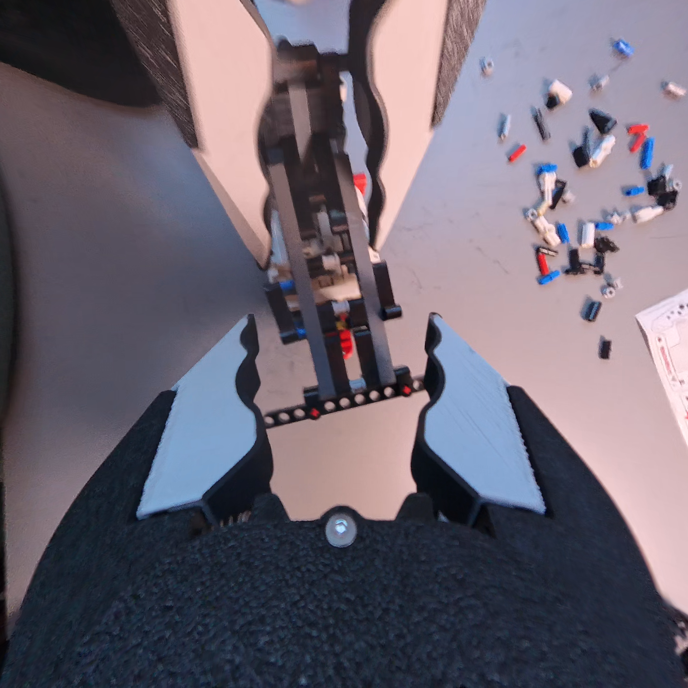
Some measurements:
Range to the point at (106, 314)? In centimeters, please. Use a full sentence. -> Along the camera's viewing axis, the point at (106, 314) is 19.7 centimeters out.
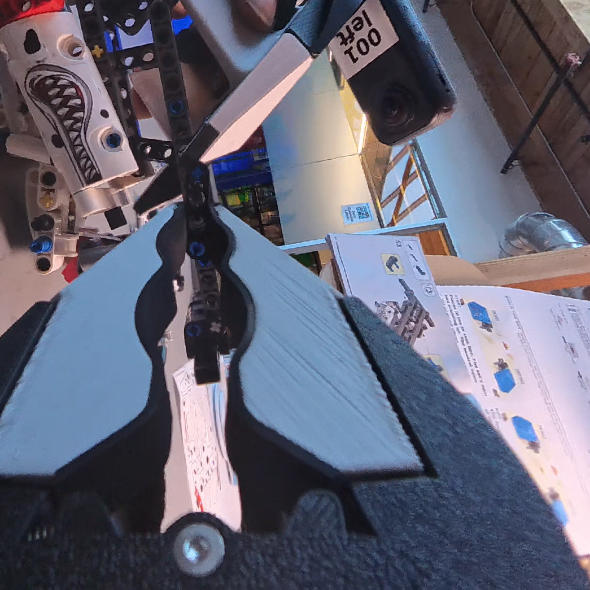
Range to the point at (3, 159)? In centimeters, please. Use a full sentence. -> Along the camera's viewing axis, the point at (3, 159) is 15.1 centimeters out.
